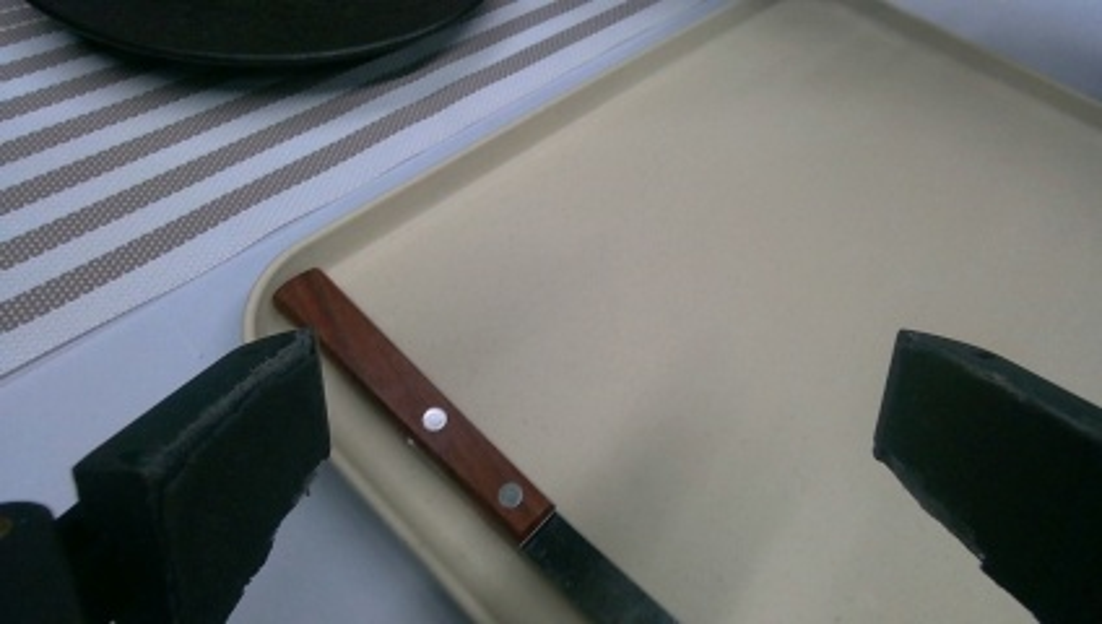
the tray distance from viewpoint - 23.8 centimeters.
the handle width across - 1.2 centimeters.
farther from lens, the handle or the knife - The handle.
